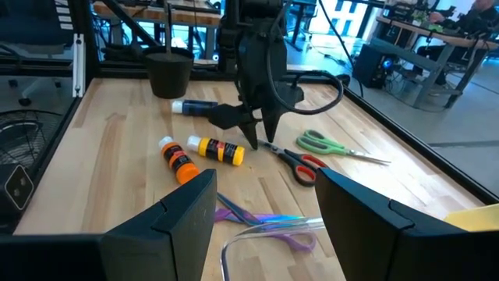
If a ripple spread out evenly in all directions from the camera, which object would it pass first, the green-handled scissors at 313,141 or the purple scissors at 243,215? the purple scissors
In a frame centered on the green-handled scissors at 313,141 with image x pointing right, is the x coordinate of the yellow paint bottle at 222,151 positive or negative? negative
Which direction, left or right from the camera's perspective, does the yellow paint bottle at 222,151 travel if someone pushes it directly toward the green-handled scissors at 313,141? right
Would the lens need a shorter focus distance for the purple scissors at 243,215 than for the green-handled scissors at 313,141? yes
